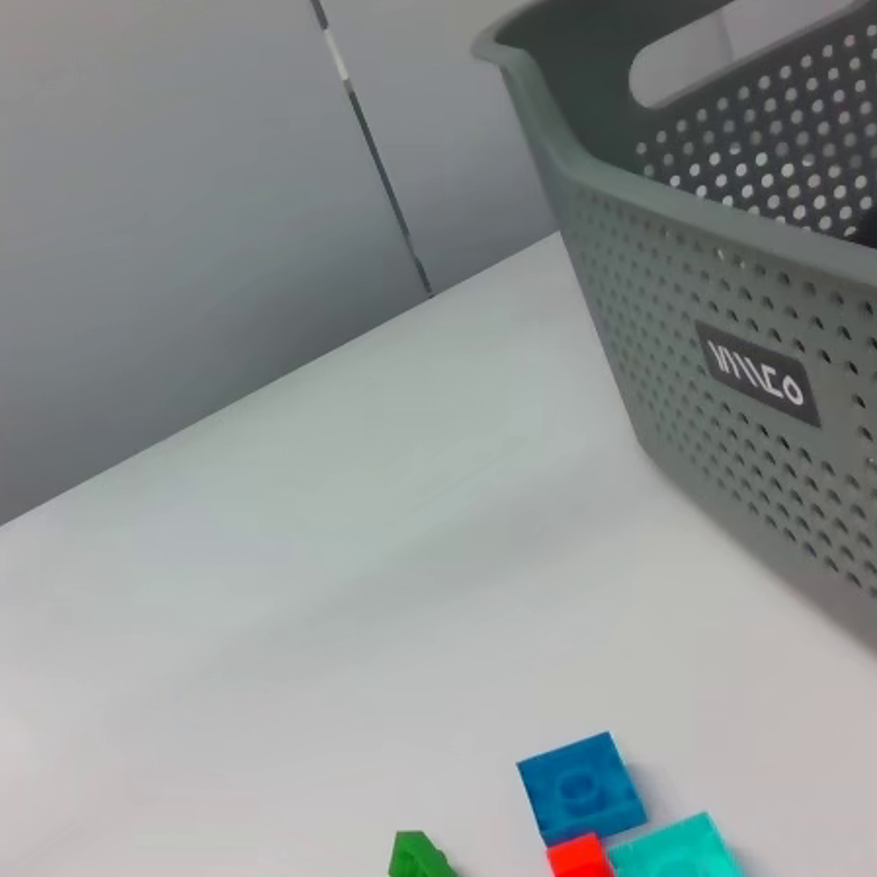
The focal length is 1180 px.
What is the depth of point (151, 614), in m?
0.584
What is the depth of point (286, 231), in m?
0.838
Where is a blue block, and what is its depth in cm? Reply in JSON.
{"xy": [581, 790], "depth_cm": 37.1}
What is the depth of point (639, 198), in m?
0.358
